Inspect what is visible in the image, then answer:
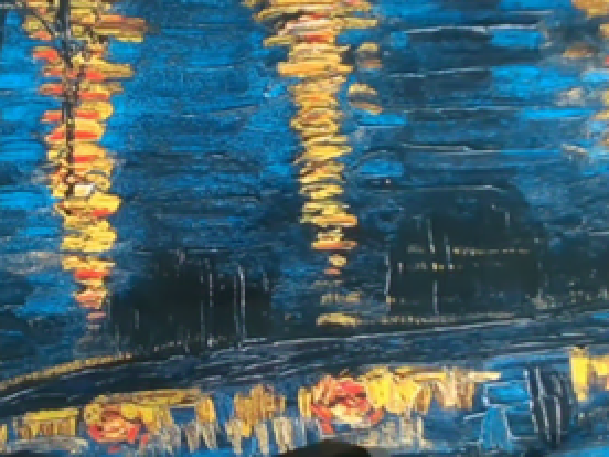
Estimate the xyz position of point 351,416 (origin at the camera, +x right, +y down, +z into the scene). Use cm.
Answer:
(2.1, 8.4, 45.7)

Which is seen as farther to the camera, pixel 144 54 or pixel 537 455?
pixel 537 455

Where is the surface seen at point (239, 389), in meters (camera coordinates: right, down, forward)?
(-0.029, 0.072, 0.450)

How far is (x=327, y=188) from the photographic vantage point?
17.75 inches

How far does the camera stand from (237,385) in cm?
44.9

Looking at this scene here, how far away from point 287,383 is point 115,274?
0.091 m

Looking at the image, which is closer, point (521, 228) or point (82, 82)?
point (82, 82)

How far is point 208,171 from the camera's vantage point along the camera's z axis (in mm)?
442

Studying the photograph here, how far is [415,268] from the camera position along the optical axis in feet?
1.501

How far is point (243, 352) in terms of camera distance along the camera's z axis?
449 millimetres

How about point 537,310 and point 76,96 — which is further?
point 537,310

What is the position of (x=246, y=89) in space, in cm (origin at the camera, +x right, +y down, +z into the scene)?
(-2.6, -6.2, 44.2)

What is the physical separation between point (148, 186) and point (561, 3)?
0.202 m

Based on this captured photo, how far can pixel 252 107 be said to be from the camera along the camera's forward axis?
442mm

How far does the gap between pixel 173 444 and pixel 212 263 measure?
83mm

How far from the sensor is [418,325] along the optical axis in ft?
1.505

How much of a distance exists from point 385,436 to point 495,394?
53 mm

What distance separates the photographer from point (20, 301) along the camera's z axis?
0.435 meters

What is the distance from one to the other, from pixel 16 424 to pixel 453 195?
0.221 m

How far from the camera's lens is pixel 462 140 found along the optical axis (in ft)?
1.503

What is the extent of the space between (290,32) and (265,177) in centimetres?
6.5
